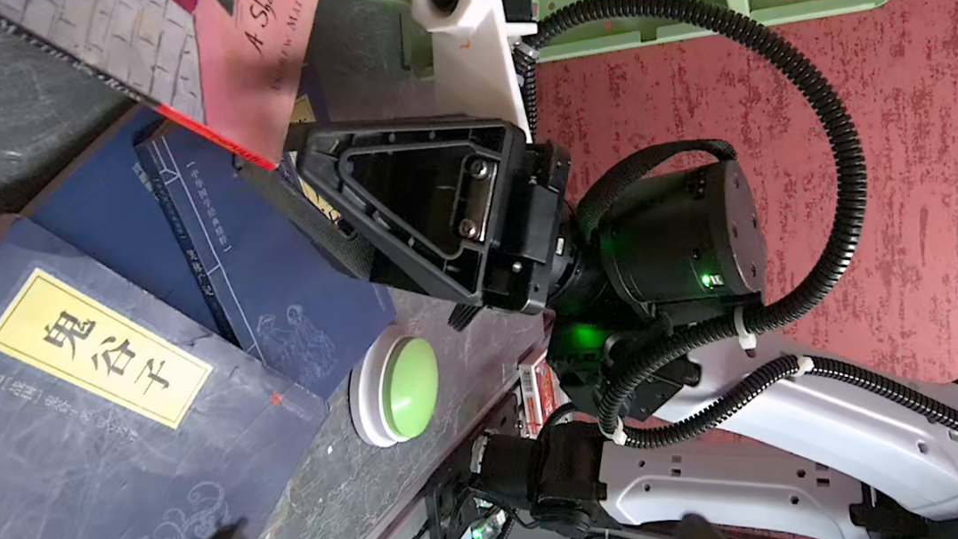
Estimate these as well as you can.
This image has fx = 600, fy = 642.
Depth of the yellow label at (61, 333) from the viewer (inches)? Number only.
9.5
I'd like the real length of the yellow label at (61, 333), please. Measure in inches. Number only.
3.5
